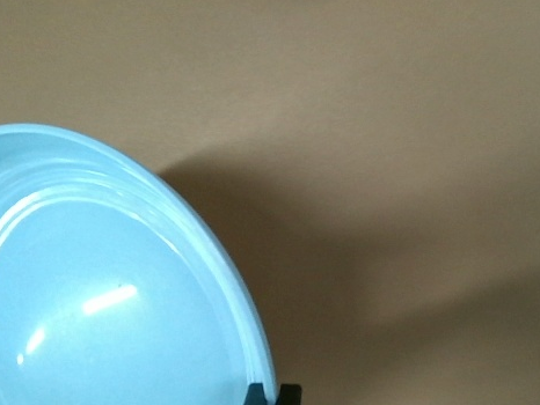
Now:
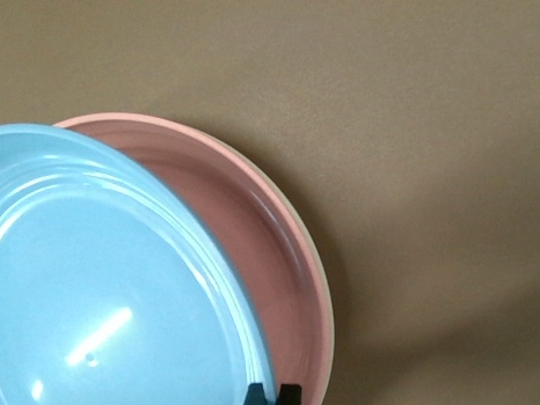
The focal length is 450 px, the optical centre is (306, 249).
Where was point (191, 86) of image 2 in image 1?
[135, 149]
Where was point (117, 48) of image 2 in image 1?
[76, 107]
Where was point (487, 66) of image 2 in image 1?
[358, 174]
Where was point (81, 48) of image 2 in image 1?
[44, 101]
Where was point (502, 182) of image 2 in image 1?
[360, 258]
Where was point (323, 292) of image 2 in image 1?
hidden
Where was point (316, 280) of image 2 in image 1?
hidden
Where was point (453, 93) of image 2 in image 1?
[333, 189]
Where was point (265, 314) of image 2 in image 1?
hidden
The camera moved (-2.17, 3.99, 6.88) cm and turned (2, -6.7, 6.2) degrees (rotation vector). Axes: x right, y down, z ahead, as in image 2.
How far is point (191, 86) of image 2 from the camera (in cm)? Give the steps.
In image 1: (135, 149)
Lens distortion: small
Without the rotation = (135, 149) rotated by (-2, 6.7, -6.2) degrees = (185, 184)
Shift in y = 184 - 86 = 98 px
Pixels from centre = 184 - 249 = -65 px
Depth = (focal length · move down - pixels from centre · move ahead) / shift = (450 · 3.99 - (-65) · 6.88) / 98 = (1795.5 - (-447.2)) / 98 = 2242.7 / 98 = 22.9 cm
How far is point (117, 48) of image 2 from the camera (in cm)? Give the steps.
In image 1: (76, 107)
Lens distortion: small
Without the rotation = (76, 107) rotated by (-2, 6.7, -6.2) degrees = (129, 152)
Shift in y = 152 - 48 = 104 px
Pixels from centre = 152 - 249 = -97 px
Depth = (focal length · move down - pixels from centre · move ahead) / shift = (450 · 3.99 - (-97) · 6.88) / 104 = (1795.5 - (-667.36)) / 104 = 2462.86 / 104 = 23.7 cm
